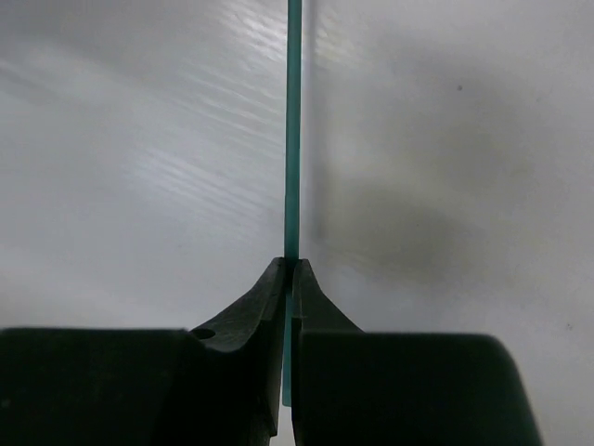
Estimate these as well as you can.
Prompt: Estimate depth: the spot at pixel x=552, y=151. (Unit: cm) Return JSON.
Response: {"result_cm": 14.1}

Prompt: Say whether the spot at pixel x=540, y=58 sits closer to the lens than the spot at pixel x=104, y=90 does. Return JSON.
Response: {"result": true}

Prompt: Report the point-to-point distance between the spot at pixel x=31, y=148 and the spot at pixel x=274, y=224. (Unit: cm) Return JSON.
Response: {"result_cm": 11.8}

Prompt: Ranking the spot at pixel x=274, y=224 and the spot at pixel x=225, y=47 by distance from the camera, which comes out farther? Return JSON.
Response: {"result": "spot at pixel x=274, y=224"}

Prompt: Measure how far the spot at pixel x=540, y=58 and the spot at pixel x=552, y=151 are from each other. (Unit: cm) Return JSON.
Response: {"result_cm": 3.6}

